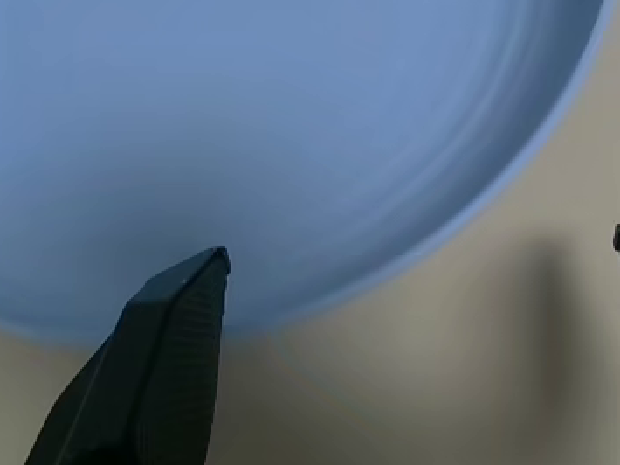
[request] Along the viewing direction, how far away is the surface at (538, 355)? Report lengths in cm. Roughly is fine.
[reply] Approximately 15 cm.
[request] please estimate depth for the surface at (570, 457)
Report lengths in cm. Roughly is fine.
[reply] 15 cm, roughly.
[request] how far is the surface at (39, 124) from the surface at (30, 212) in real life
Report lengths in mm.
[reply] About 25 mm.
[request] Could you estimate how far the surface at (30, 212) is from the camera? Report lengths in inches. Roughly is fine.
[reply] Estimated at 7 in.
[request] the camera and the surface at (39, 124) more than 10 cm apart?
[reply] yes
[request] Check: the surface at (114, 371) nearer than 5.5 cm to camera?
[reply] no
